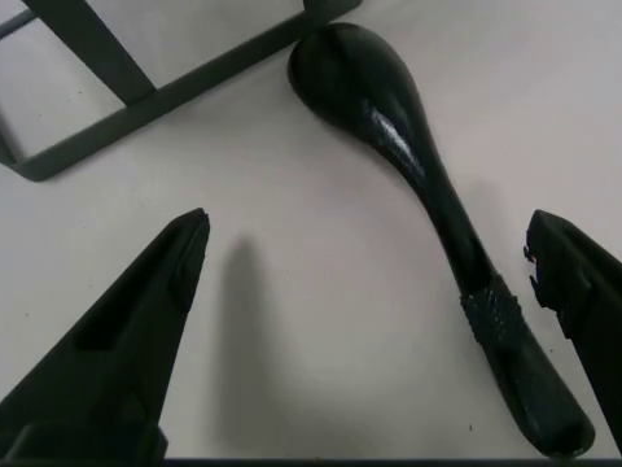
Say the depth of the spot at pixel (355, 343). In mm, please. 139mm
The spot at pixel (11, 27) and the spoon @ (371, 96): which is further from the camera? the spot at pixel (11, 27)
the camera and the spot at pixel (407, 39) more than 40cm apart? no
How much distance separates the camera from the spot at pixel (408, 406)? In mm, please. 132mm
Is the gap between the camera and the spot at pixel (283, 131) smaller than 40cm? yes
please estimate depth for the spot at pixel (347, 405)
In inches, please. 5.2in
